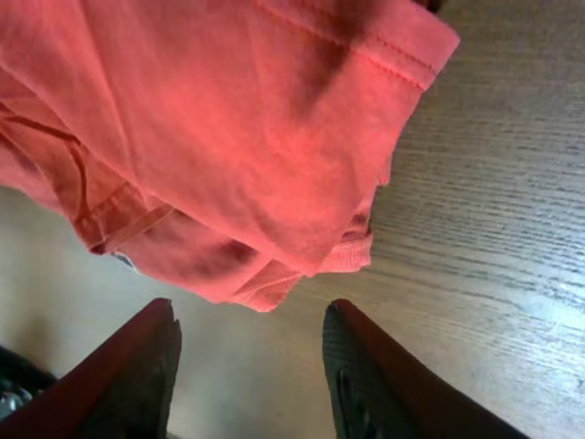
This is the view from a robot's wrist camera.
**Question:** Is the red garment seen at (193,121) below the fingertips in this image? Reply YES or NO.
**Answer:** NO.

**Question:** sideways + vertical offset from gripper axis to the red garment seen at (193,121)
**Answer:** Left by 20 mm, then up by 44 mm.

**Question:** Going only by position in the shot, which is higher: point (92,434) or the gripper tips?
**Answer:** The gripper tips.

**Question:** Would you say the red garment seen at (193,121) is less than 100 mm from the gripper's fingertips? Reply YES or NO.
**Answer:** YES.

